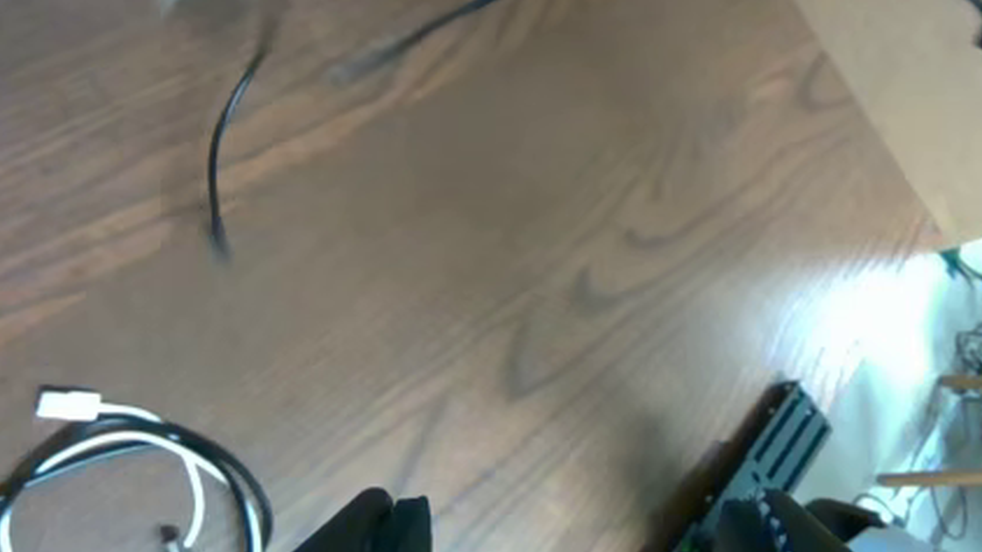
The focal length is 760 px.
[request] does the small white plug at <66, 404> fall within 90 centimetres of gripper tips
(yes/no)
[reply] Yes.
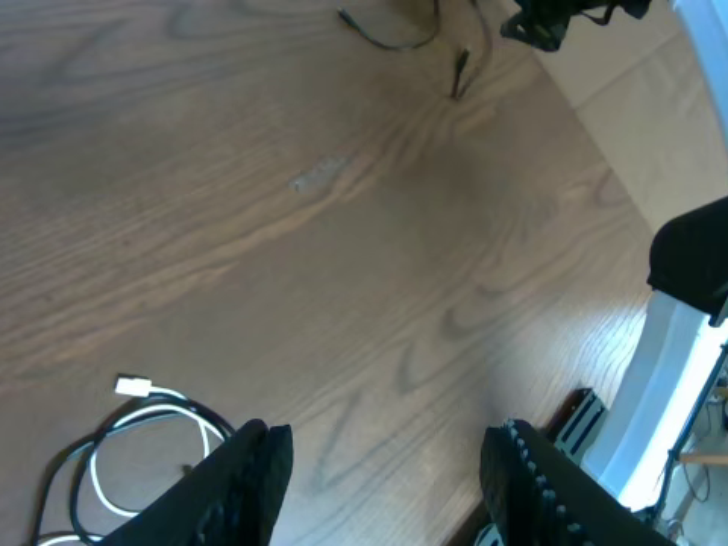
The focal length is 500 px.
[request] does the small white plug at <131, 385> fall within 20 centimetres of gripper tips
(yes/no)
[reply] No.
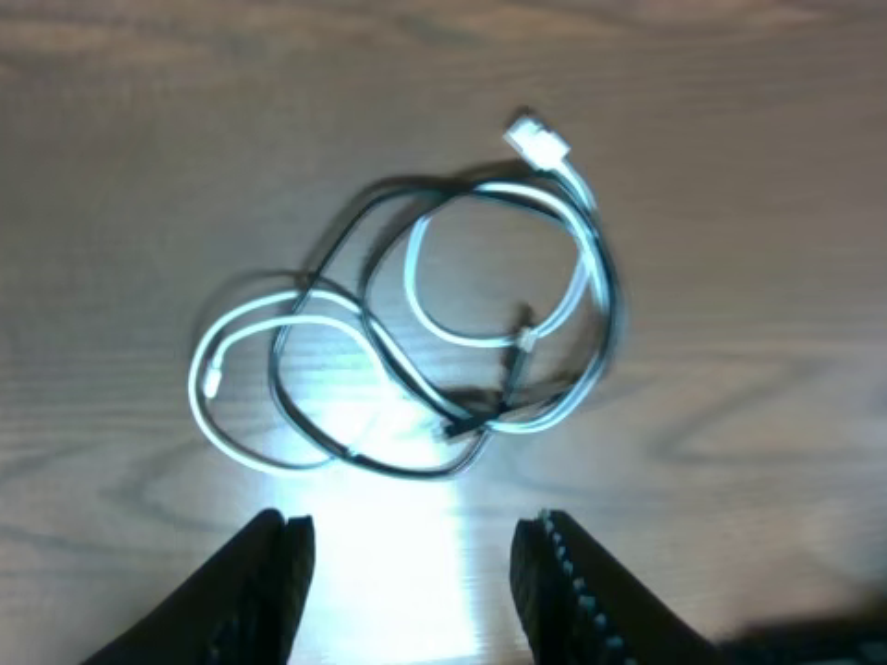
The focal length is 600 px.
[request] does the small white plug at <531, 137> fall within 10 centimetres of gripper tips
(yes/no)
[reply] No.
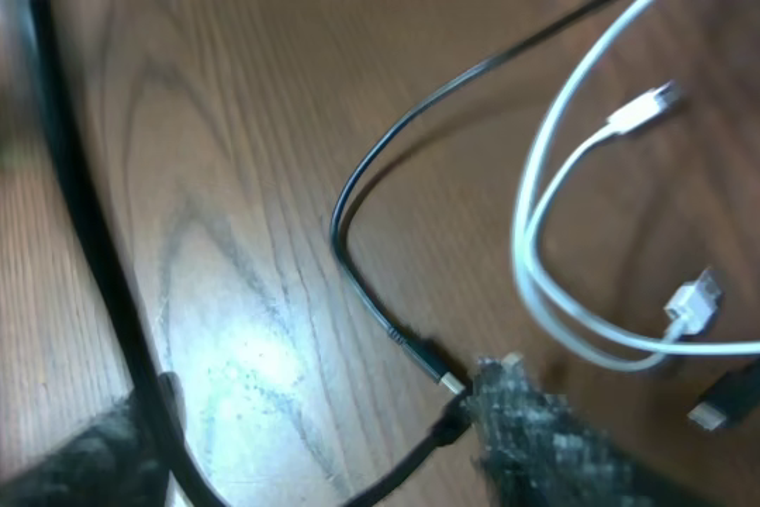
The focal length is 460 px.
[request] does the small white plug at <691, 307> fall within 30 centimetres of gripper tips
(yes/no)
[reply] Yes.
